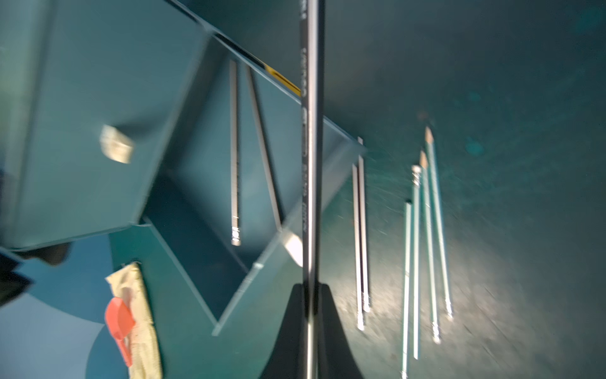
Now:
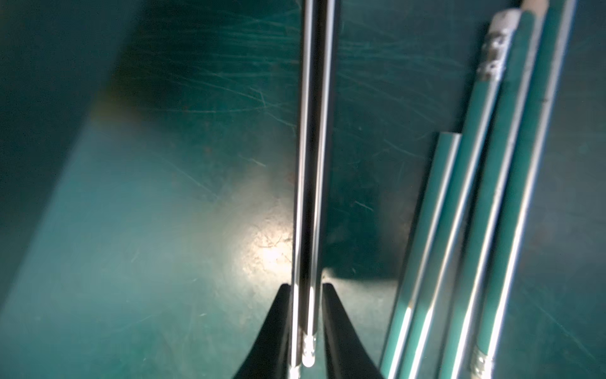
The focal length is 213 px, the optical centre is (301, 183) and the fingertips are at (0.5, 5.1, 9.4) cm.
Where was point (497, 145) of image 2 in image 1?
[424, 208]
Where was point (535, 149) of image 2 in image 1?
[437, 209]
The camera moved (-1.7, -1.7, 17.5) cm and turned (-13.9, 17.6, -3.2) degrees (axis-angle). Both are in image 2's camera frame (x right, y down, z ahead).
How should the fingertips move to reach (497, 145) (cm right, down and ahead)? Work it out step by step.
Same point in image 1: (424, 208)
Lens distortion: small
Corrected for the turn = (424, 208) rotated by (13.9, -17.6, 3.2) degrees = (348, 160)
Disparity in x = 348 - 497 = -149 px
Pixels from centre = 348 - 301 = 47 px
Depth = (focal length · move right - pixels from centre · move ahead) / disparity = (213 · (-1.7) - 47 · 17.5) / (-149) = (-362.1 - 822.5) / (-149) = -1184.6 / (-149) = 8.0 cm
Right of the camera = (x - centre x) · depth / focal length = (497 - 301) · 8.0 / 213 = 7.4 cm
Down from the camera = (y - centre y) · depth / focal length = (145 - 183) · 8.0 / 213 = -1.4 cm
From the fingertips = (right, down, depth) - fingertips = (7.4, -1.4, 8.0) - (0.5, 5.1, 9.4) = (6.9, -6.5, -1.4) cm
Is that point where the fingertips would close? no
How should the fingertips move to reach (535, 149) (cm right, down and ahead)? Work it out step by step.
Same point in image 1: (437, 209)
Lens distortion: small
Corrected for the turn = (437, 209) rotated by (13.9, -17.6, 3.2) degrees = (357, 162)
Disparity in x = 357 - 535 = -178 px
Pixels from centre = 357 - 301 = 56 px
Depth = (focal length · move right - pixels from centre · move ahead) / disparity = (213 · (-1.7) - 56 · 17.5) / (-178) = (-362.1 - 980) / (-178) = -1342.1 / (-178) = 7.5 cm
Right of the camera = (x - centre x) · depth / focal length = (535 - 301) · 7.5 / 213 = 8.2 cm
Down from the camera = (y - centre y) · depth / focal length = (149 - 183) · 7.5 / 213 = -1.2 cm
From the fingertips = (right, down, depth) - fingertips = (8.2, -1.2, 7.5) - (0.5, 5.1, 9.4) = (7.7, -6.3, -1.9) cm
Is that point where the fingertips would close? no
